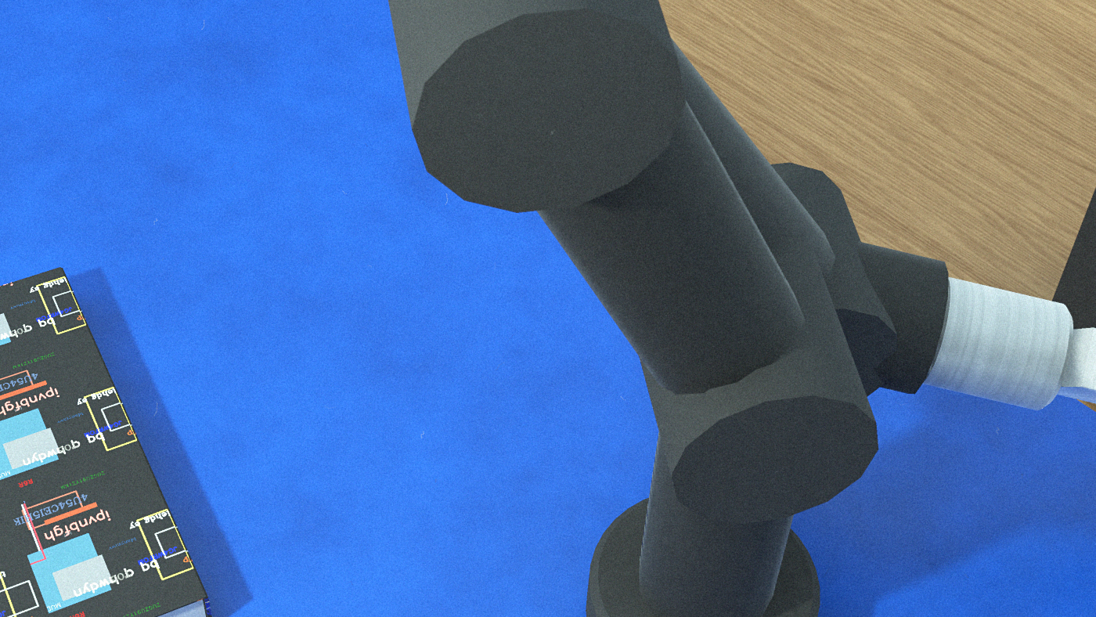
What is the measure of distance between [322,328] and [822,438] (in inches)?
14.90

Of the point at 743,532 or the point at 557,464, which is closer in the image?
the point at 743,532

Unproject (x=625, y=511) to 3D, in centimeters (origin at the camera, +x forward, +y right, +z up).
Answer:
(90.9, 3.8, -10.1)

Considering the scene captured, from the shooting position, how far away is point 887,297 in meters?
0.840

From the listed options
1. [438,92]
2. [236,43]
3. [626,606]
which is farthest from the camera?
[236,43]

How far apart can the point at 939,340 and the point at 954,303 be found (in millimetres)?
19

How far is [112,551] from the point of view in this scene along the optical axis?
884mm

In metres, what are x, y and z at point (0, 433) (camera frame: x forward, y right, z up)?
(0.927, -0.278, -0.063)

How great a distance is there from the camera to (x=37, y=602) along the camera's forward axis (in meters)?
0.864

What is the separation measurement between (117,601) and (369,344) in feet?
0.708

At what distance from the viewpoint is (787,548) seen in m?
0.895

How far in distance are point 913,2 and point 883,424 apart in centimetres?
176.8

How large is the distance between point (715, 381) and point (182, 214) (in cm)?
46.5

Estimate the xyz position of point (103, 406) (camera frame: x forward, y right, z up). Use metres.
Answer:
(0.941, -0.229, -0.051)

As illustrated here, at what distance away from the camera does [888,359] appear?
84.5cm

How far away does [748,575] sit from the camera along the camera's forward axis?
82.2 centimetres

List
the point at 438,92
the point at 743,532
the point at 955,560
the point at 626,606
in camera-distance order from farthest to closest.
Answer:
the point at 955,560, the point at 626,606, the point at 743,532, the point at 438,92

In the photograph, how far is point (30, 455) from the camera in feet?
3.015

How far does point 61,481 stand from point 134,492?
37 millimetres

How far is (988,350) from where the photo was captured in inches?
33.30

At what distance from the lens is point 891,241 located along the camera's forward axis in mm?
2338

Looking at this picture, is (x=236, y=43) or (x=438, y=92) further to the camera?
(x=236, y=43)

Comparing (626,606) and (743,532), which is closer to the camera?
(743,532)
